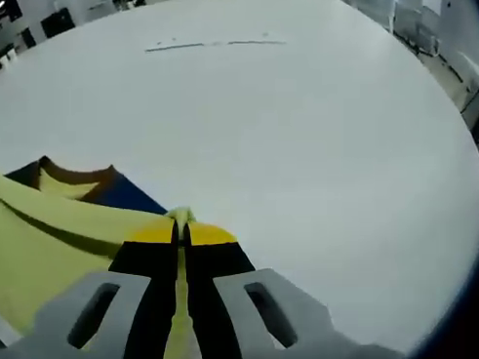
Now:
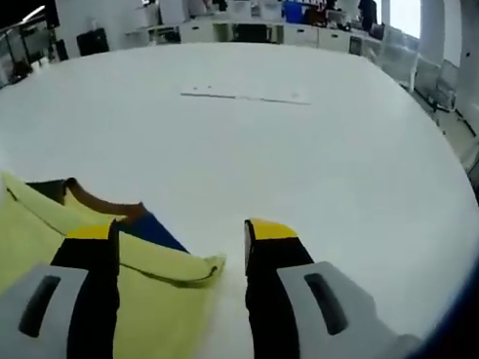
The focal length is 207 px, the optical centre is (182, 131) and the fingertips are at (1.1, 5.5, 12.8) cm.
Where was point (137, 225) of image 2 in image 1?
[107, 191]
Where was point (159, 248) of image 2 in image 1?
[126, 212]
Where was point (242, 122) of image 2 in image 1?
[211, 67]
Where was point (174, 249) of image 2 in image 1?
[142, 211]
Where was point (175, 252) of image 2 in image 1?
[142, 214]
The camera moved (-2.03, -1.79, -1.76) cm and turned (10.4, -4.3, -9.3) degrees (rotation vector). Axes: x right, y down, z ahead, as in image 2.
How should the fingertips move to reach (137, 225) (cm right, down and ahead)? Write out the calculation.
Same point in image 1: (107, 191)
Lens distortion: noticeable, but triangulation still works here
Corrected for the turn = (107, 191) rotated by (-10.4, 4.3, 9.3) degrees = (108, 219)
Shift in x = 108 - 137 = -29 px
Pixels from centre = 108 - 182 = -74 px
Depth = (focal length * move right - pixels from centre * move ahead) / shift = (207 * (-2.03) - (-74) * (-1.76)) / (-29) = (-420.21 - 130.24) / (-29) = -550.45 / (-29) = 19.0 cm
Right of the camera ~ -4.6 cm
Down from the camera ~ 9.5 cm
From the fingertips = (right, down, depth) - fingertips = (-4.6, 9.5, 19.0) - (1.1, 5.5, 12.8) = (-5.7, 4.0, 6.2) cm
Is that point where the fingertips would close? no
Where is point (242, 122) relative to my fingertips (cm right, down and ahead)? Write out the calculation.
Same point in image 1: (211, 67)
Lens distortion: small
Corrected for the turn = (211, 67) rotated by (-10.4, 4.3, 9.3) degrees = (232, 112)
Shift in x = 232 - 242 = -10 px
Pixels from centre = 232 - 182 = 50 px
Depth = (focal length * move right - pixels from centre * move ahead) / shift = (207 * (-2.03) - 50 * (-1.76)) / (-10) = (-420.21 - (-88)) / (-10) = -332.21 / (-10) = 33.2 cm
Right of the camera ~ 9.8 cm
Down from the camera ~ -1.5 cm
From the fingertips = (right, down, depth) - fingertips = (9.8, -1.5, 33.2) - (1.1, 5.5, 12.8) = (8.7, -7.0, 20.4) cm
Is that point where the fingertips would close? no
